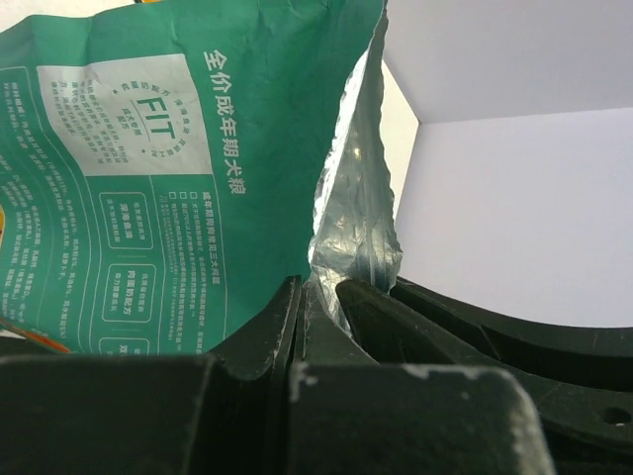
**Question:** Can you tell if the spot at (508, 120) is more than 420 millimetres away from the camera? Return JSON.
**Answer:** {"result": true}

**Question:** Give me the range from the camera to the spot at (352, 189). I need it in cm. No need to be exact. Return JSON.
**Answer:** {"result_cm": 15}

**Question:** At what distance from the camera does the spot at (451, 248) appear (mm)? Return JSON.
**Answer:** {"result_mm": 944}

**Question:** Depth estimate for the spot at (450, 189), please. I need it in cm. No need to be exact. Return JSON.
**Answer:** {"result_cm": 100}

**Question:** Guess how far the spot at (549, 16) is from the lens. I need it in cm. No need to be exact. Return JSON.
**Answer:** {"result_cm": 68}

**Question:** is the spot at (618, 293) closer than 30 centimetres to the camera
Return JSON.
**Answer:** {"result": false}

